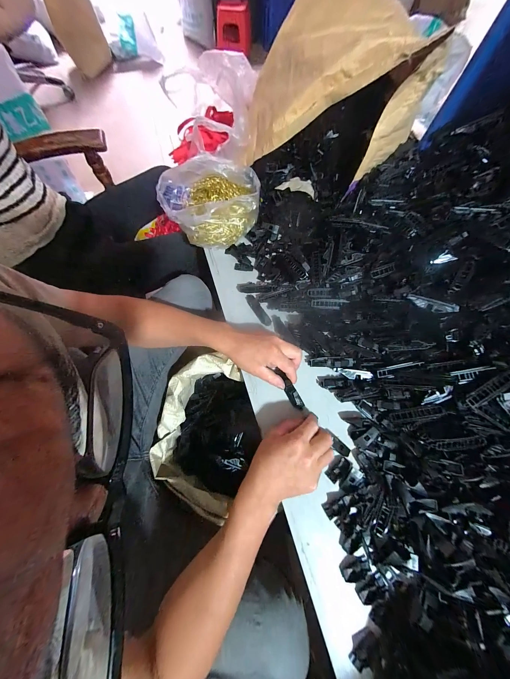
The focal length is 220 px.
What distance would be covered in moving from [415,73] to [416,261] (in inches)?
11.41

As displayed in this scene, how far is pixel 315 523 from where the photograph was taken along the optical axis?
0.346m

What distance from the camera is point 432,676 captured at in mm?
276

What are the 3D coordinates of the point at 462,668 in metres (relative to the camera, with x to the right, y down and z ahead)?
(0.249, 0.396, 0.270)

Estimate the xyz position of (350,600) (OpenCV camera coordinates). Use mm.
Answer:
(132, 361, 311)

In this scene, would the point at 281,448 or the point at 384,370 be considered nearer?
the point at 281,448

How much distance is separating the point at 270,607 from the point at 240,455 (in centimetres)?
23.4

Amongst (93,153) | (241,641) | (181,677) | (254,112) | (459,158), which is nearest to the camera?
(181,677)

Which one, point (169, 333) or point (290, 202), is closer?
point (169, 333)

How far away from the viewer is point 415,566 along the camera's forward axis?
1.025 ft

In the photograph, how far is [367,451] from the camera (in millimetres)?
373

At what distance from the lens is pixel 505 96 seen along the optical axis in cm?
40.9

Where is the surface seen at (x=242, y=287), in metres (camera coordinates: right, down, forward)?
(-0.027, -0.115, 0.492)

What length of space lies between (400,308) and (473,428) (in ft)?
0.716

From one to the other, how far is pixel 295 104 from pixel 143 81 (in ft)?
7.298

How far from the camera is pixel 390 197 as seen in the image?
0.459 m

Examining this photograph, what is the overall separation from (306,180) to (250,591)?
32.03 inches

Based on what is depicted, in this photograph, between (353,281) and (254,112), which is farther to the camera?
(254,112)

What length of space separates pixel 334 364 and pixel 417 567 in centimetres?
30.1

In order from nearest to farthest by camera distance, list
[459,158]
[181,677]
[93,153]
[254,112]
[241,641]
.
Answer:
[181,677], [241,641], [459,158], [254,112], [93,153]

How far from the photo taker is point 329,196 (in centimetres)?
53.4

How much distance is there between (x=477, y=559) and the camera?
307 millimetres

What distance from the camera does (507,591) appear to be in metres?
0.290
